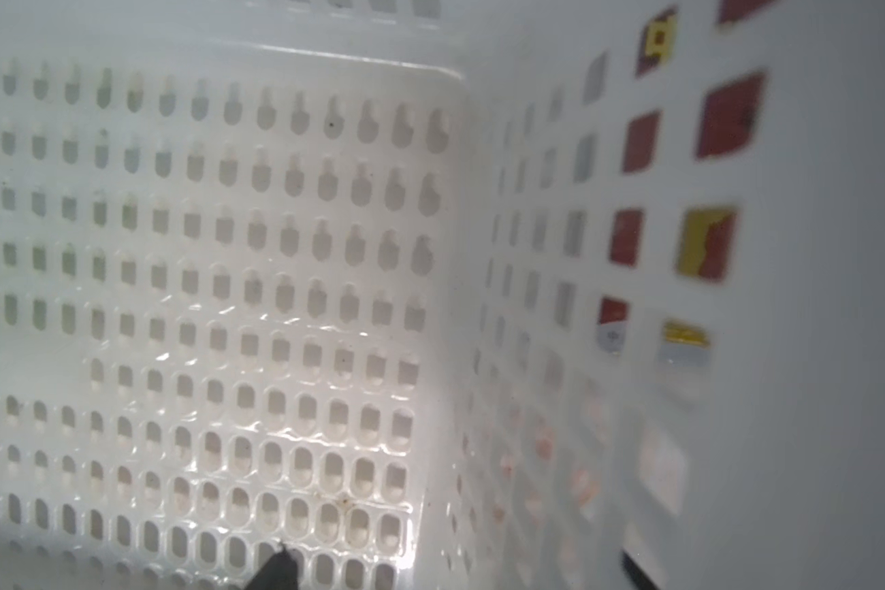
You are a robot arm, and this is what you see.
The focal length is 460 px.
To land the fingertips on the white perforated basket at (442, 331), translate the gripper 0.2 centimetres to the right, 2.2 centimetres up and 5.3 centimetres forward.
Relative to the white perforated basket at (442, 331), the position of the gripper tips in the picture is lower.
